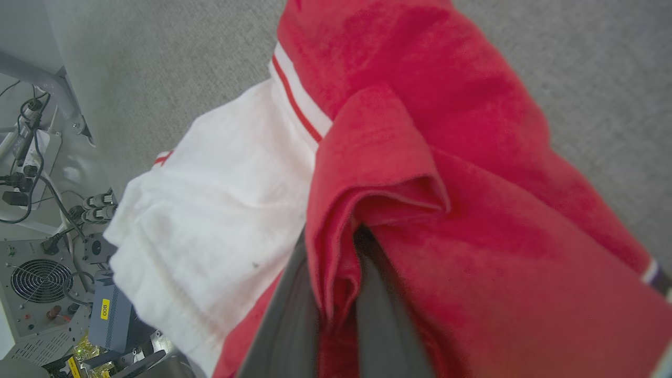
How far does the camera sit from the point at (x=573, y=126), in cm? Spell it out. Eight centimetres
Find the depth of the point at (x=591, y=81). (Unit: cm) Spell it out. Eight centimetres
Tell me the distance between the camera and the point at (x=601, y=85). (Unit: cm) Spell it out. Eight centimetres
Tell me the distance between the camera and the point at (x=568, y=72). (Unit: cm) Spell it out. Eight centimetres
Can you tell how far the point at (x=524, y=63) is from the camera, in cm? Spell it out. Nine centimetres
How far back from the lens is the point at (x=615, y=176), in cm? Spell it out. Eight centimetres
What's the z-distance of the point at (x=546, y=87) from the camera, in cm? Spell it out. Eight centimetres
